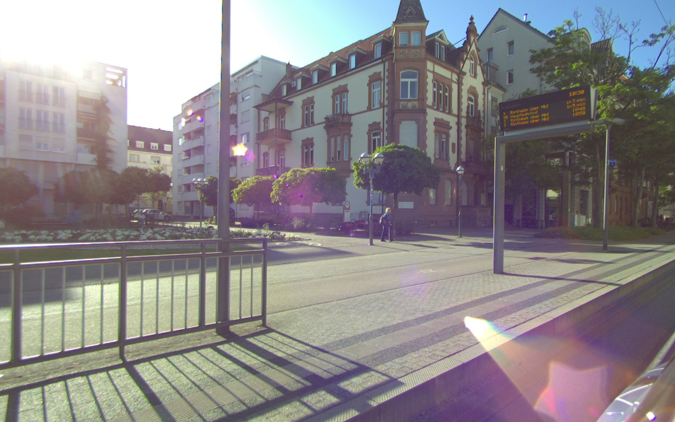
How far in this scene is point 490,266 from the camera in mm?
8777

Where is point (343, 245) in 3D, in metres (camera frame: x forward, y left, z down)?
(15.19, -0.24, 1.34)

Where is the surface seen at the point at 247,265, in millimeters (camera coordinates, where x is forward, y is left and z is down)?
(10209, 2467, 1442)

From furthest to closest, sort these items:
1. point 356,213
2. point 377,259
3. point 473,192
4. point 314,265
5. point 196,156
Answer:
point 196,156 > point 473,192 > point 356,213 > point 377,259 > point 314,265

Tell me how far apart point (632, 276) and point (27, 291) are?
11186 mm

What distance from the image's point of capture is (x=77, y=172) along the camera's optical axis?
38149 millimetres

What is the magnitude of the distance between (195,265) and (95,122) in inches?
1800

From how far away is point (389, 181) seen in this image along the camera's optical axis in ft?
68.2

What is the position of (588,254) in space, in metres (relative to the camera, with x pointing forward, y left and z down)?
(11.28, -7.39, 1.25)

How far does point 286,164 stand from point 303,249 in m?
28.8

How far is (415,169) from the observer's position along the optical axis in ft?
64.6

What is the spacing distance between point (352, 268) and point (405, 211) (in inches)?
864

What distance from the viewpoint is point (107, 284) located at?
24.5 ft

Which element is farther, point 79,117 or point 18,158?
point 79,117

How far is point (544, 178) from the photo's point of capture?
32682mm

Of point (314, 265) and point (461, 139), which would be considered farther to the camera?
point (461, 139)

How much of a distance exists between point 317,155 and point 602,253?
28.2 meters

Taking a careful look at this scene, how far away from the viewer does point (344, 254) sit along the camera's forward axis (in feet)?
42.0

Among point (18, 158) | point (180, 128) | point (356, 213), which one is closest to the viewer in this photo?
point (356, 213)

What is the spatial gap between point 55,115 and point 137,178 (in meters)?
26.2

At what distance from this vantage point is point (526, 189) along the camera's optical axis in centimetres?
3283

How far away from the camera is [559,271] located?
7.86 meters

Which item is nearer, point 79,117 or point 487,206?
point 487,206
